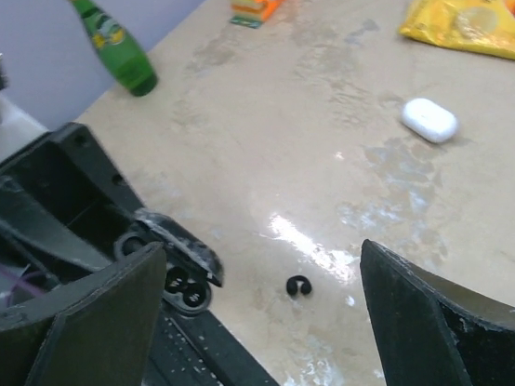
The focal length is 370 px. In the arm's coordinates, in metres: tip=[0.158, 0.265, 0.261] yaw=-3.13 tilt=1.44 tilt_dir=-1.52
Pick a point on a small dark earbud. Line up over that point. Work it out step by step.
Small dark earbud: at (293, 281)
Where the gripper would land: (343, 354)
Offset right in the image ≈ -0.043 m
Offset up in the image ≈ 0.074 m
Image right, in the arm's axes = (cos(yaw), sin(yaw)) = (cos(-3.13), sin(-3.13)) = (-1.000, -0.012)
Image up, in the arm's axes = (-sin(yaw), cos(yaw)) = (0.012, -1.000)
Move = offset right × image right + offset up × image up = -0.043 × (-1.000, -0.012) + 0.074 × (0.012, -1.000) = (0.044, -0.073) m
Goal = tip + move = (0.158, 0.265) + (0.044, -0.073) = (0.202, 0.192) m
Length of the move = √(0.044² + (-0.073)²) = 0.085 m
Lined up before the move (within 0.02 m)? 0.085 ≥ 0.02, so no
